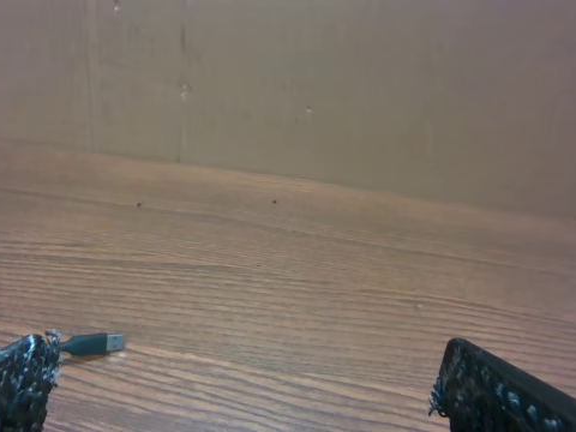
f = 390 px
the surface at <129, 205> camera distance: 49 cm
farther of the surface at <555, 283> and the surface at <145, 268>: The surface at <555, 283>
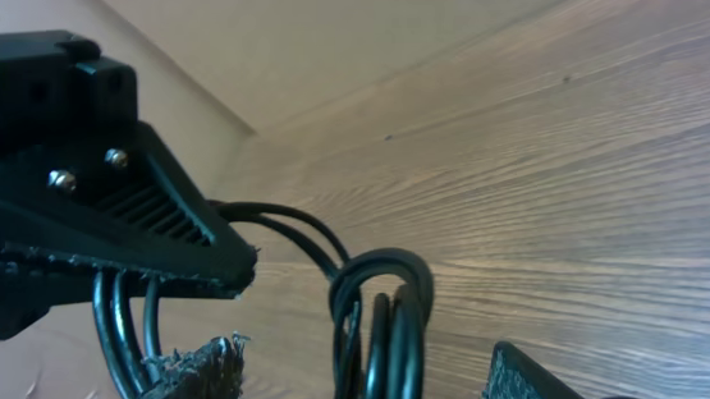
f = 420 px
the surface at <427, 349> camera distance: 37 cm
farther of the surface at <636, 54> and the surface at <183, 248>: The surface at <636, 54>
